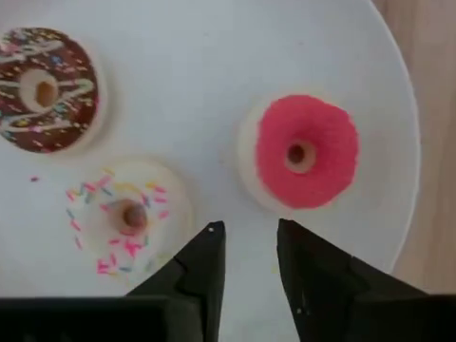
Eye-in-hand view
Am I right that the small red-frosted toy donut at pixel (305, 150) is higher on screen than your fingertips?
yep
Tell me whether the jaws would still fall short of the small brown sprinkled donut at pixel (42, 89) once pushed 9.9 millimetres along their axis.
yep
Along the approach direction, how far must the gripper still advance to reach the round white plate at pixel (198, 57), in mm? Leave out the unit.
39
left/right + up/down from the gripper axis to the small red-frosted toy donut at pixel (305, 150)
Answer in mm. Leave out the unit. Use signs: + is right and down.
(23, -23)
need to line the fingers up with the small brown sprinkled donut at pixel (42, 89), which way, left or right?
left
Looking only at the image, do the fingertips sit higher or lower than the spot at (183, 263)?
higher
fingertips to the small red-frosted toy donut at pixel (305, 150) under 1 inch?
nope
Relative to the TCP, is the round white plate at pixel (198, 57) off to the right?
nope
